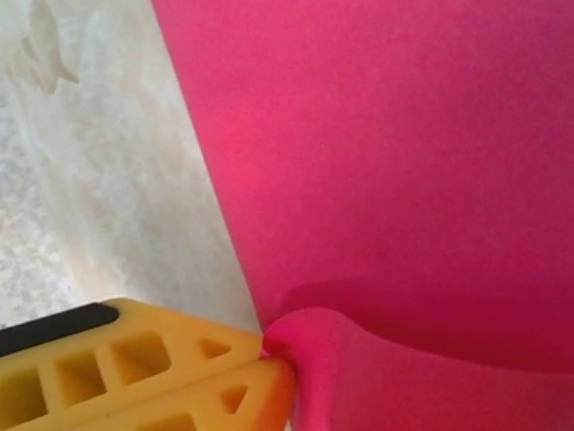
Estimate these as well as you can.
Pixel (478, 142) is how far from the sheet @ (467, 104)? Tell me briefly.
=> The actual distance between the sheet @ (467, 104) and pixel (478, 142) is close to 5 mm.
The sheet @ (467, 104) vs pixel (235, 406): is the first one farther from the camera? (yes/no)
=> no
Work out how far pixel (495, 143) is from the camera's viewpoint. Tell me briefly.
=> The distance from the camera to pixel (495, 143) is 71 mm.
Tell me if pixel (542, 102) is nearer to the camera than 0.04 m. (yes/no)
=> no
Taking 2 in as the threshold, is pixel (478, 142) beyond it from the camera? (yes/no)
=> yes
